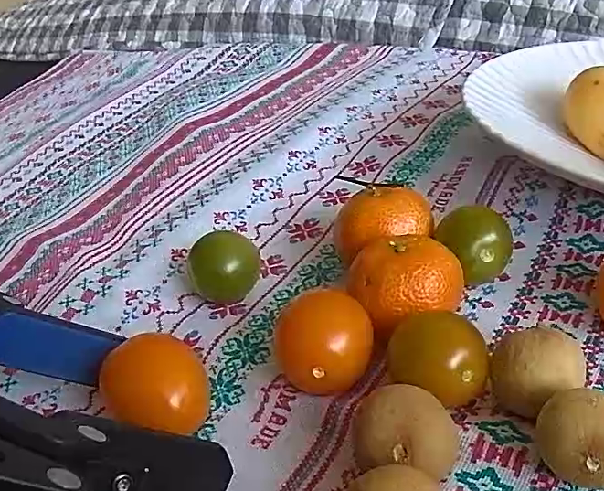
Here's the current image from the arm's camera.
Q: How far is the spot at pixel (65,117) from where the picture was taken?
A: It's roughly 20.0 inches from the lens.
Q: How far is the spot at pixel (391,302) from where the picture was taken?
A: It's roughly 8.2 inches from the lens.
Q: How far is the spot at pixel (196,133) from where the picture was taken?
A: It's roughly 15.6 inches from the lens.
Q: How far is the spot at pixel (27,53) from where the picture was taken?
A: It's roughly 29.9 inches from the lens.
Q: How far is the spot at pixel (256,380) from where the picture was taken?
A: It's roughly 8.5 inches from the lens.
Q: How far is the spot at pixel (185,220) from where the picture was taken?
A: It's roughly 11.9 inches from the lens.
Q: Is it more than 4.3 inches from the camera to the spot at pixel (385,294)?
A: yes
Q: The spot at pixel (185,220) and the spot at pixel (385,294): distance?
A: Roughly 4.8 inches.
